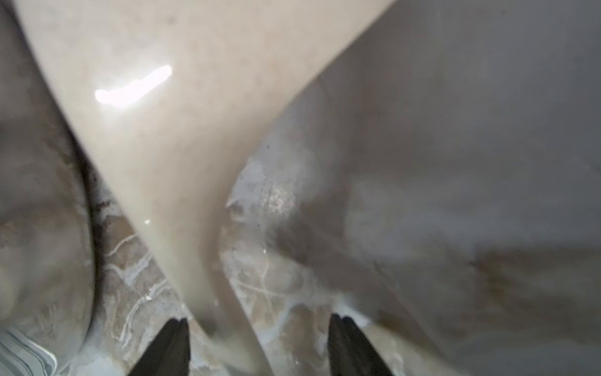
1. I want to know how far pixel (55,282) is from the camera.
14 cm
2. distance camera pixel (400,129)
9 cm
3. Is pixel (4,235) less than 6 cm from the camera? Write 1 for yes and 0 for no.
0
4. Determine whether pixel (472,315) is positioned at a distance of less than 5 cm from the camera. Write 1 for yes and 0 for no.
0
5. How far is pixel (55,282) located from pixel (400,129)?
15 cm
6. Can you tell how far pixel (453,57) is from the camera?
8 cm
